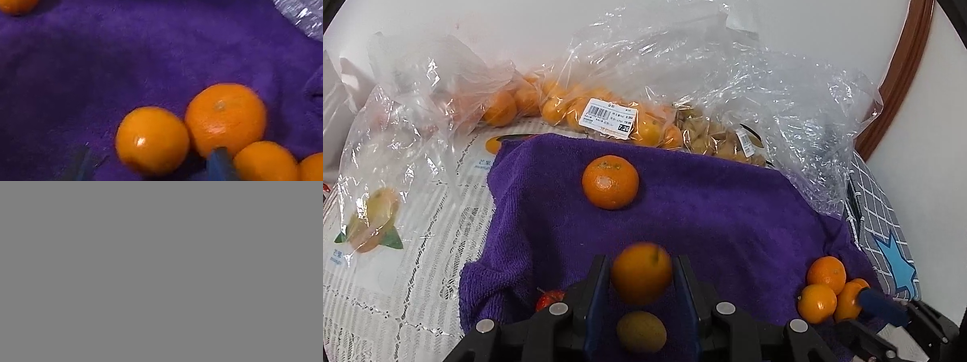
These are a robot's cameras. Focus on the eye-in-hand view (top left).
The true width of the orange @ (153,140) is 34 mm.
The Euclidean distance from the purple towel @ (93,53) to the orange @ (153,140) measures 102 mm.
